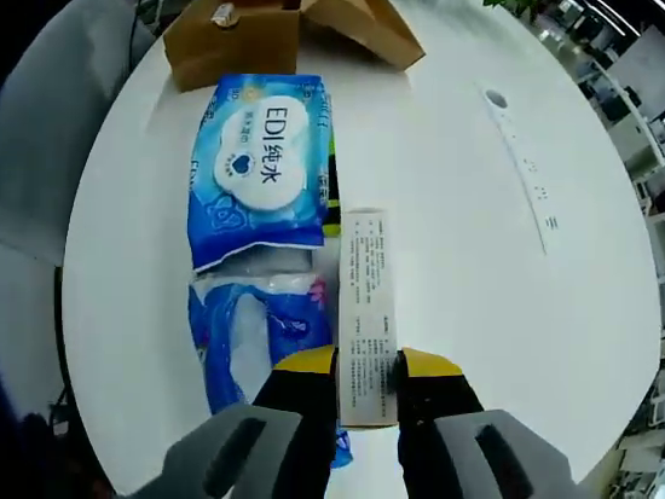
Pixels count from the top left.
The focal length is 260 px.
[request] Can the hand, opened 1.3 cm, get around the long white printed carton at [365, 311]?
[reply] no
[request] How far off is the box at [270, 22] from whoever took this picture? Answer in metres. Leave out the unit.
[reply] 0.180
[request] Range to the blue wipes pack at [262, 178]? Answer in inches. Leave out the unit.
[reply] 6.8
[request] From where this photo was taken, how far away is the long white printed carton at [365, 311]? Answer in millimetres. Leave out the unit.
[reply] 117
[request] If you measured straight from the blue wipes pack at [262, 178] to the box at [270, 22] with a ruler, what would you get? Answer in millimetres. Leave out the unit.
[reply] 172
